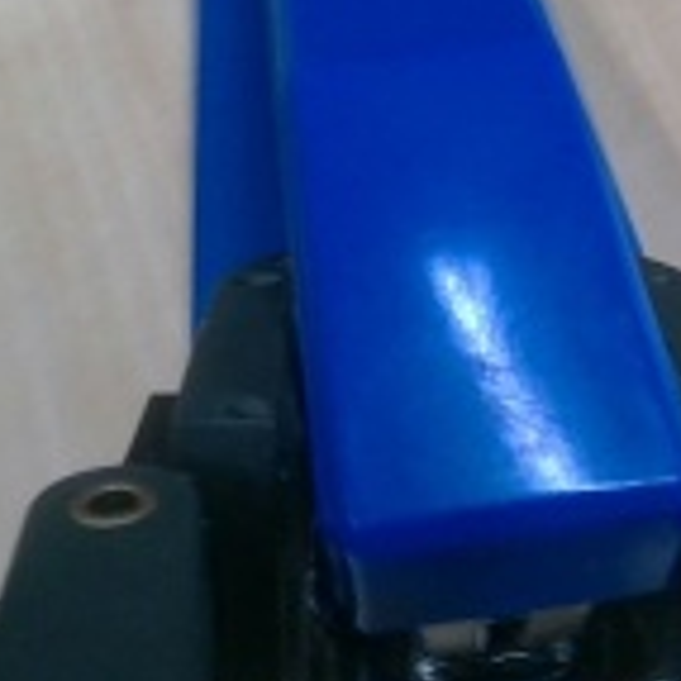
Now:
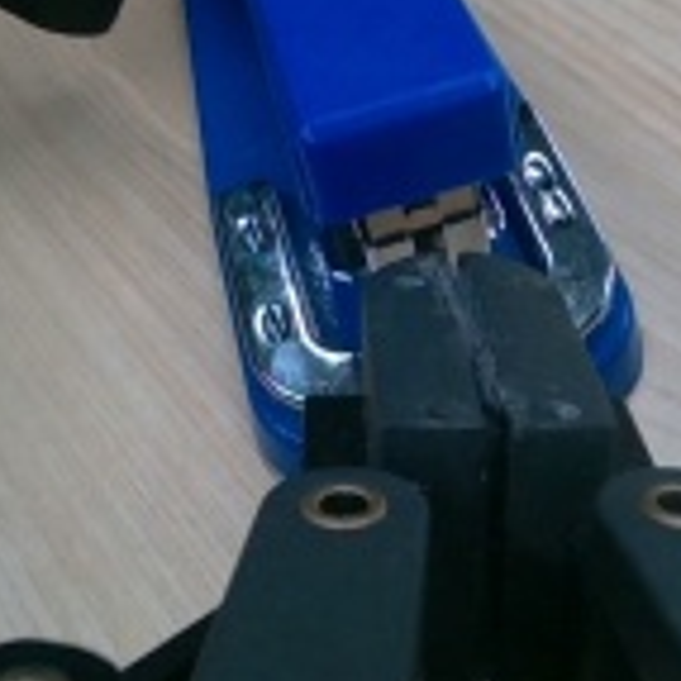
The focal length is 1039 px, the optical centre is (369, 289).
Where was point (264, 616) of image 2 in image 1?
on the gripper
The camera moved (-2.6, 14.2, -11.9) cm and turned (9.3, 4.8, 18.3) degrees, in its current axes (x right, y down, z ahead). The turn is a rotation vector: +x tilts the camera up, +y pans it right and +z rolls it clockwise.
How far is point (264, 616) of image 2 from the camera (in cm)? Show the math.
In image 1: it moves with the camera, so can't triangulate
Estimated depth ≈ 5.9 cm
